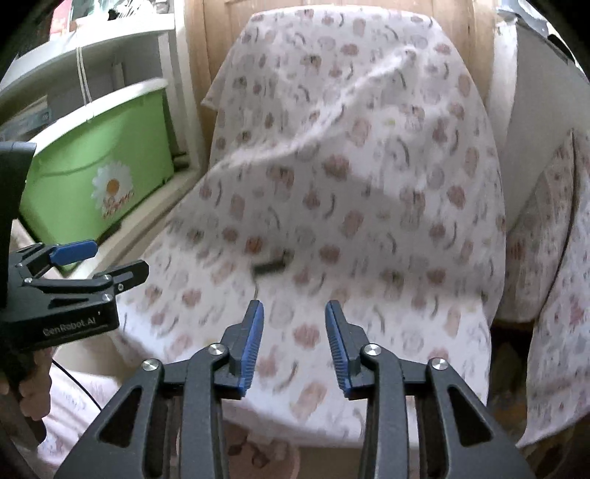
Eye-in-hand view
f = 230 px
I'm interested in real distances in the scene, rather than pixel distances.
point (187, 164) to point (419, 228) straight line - 574 mm
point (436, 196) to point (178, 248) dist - 408 mm
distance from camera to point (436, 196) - 240 mm
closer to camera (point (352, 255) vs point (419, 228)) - Point (419, 228)
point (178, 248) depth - 364 mm
